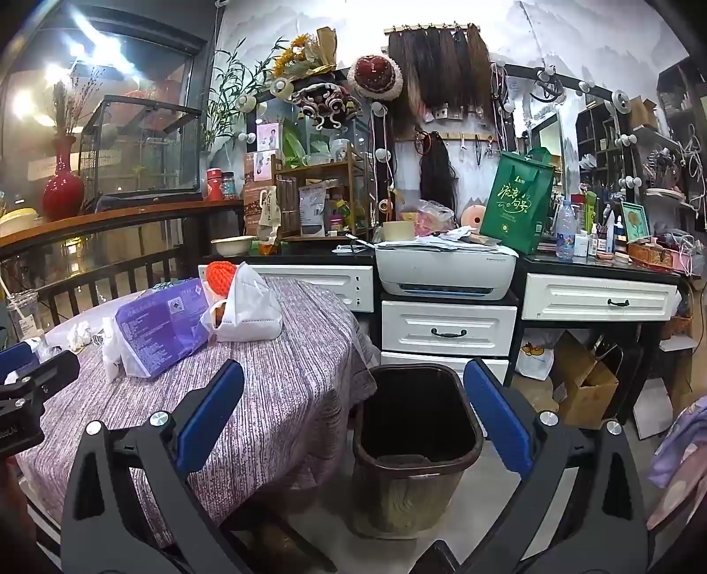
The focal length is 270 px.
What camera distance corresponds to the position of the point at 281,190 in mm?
1100

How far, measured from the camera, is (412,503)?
365 mm

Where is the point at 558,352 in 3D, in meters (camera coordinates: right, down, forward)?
(0.915, 0.299, 0.944)

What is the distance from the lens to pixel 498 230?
800 mm

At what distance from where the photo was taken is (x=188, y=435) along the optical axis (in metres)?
0.062

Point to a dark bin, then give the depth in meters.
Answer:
[415,441], 0.635 meters

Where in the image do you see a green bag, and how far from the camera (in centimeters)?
[517, 207], 72.7 centimeters

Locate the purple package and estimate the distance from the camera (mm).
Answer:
(161, 326), 296 mm

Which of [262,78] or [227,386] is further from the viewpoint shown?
[262,78]

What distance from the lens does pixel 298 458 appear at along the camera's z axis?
0.848 feet

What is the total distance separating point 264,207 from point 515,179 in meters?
0.903

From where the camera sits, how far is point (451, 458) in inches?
18.34

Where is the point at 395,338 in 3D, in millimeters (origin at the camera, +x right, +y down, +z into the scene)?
(132, 173, 874)

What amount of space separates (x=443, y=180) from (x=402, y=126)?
303 millimetres

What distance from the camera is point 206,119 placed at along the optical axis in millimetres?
1256

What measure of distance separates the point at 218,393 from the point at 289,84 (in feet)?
4.713

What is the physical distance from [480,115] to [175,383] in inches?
51.77

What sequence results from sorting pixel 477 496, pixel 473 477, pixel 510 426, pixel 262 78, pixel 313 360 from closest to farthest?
pixel 510 426 → pixel 313 360 → pixel 477 496 → pixel 473 477 → pixel 262 78

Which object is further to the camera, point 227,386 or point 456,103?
point 456,103

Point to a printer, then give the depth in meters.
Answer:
[446,271], 0.731 meters

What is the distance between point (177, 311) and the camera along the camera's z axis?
0.317 meters
